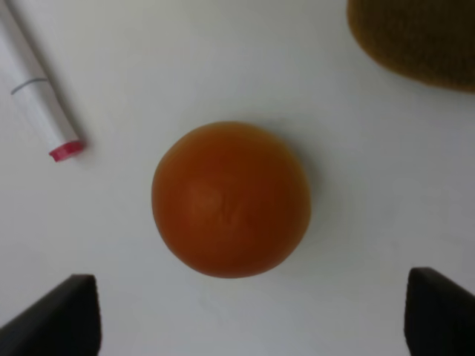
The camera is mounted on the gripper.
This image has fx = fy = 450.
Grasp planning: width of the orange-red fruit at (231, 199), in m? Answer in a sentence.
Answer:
The width of the orange-red fruit at (231, 199) is 0.063 m.
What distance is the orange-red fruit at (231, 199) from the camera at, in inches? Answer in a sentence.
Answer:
The orange-red fruit at (231, 199) is at a depth of 6.3 in.
